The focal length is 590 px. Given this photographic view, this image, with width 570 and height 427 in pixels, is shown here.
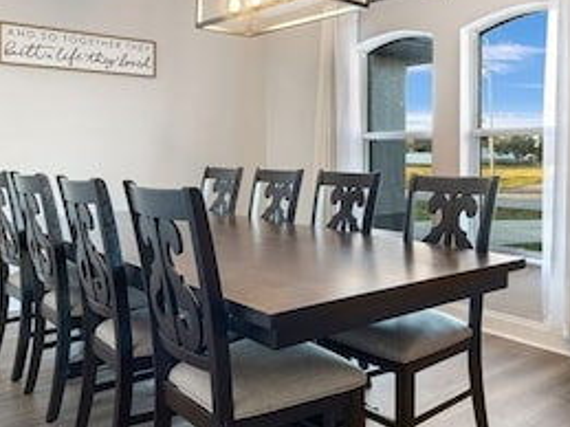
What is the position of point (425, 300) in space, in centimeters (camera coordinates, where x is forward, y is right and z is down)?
(175, 43, 25)

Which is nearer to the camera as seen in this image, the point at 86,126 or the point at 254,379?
the point at 254,379

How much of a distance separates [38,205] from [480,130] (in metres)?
2.60

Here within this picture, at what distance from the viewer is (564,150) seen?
3.04 meters

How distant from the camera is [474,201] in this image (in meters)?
2.43

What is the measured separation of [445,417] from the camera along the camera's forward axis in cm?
255

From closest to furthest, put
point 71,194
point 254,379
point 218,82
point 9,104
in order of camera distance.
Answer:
point 254,379 → point 71,194 → point 9,104 → point 218,82

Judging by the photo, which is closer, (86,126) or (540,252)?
(540,252)

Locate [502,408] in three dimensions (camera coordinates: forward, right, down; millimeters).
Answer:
(2612, 988, 863)

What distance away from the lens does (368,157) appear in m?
4.78

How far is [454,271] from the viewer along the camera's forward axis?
182 cm

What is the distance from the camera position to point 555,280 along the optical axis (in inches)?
124

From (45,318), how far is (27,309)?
0.17 meters

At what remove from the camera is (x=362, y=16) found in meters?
4.53

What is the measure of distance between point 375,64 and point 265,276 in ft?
10.7

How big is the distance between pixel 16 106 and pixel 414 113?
284 cm

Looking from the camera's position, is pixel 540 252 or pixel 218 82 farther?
pixel 218 82

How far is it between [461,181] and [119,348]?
1460 millimetres

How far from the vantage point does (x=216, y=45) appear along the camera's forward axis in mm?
5291

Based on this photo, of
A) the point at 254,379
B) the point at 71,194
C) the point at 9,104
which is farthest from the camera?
the point at 9,104

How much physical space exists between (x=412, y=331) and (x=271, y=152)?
364 centimetres

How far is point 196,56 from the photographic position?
5207mm

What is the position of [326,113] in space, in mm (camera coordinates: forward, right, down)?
(4759, 369, -824)
